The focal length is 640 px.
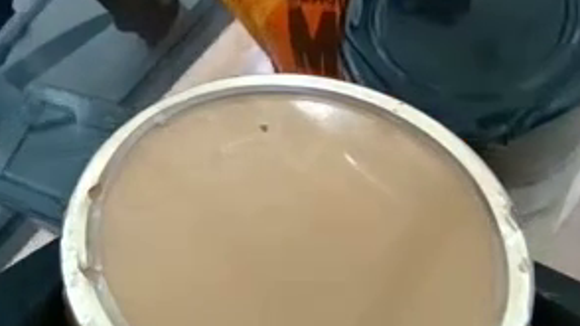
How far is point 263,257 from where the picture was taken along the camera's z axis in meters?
0.083

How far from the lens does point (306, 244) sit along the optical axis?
3.33 inches

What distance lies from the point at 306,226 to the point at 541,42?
0.159 ft

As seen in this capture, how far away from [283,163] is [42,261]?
0.119 feet

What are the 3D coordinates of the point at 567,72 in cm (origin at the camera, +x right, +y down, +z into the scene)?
(4.1, -1.4, 10.0)

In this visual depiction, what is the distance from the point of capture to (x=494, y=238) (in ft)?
0.279

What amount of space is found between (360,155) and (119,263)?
0.121ft

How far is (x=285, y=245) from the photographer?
0.084 meters

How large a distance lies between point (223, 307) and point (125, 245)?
0.015 m

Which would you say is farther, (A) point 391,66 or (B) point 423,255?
(A) point 391,66

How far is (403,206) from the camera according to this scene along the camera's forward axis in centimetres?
8.9

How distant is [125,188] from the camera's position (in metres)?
0.086

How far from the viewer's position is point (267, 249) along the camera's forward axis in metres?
0.083

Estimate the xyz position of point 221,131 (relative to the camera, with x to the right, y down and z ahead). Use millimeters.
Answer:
(-10, -5, 94)

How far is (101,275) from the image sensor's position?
0.076m

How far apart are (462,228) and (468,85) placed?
27 mm

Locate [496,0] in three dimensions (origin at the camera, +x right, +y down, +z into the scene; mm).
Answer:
(33, -26, 108)

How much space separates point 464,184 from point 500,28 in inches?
1.20

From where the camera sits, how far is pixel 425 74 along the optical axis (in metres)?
0.105
